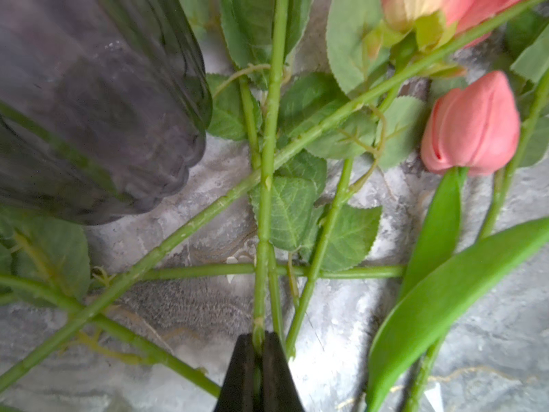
Depth to the spot at (177, 216), please. -> 121 mm
What depth would a depth sensor at the camera report for the spot at (360, 393)? -> 126 mm
Which one is closer up, the spot at (278, 251) or the spot at (106, 131)? -> the spot at (106, 131)
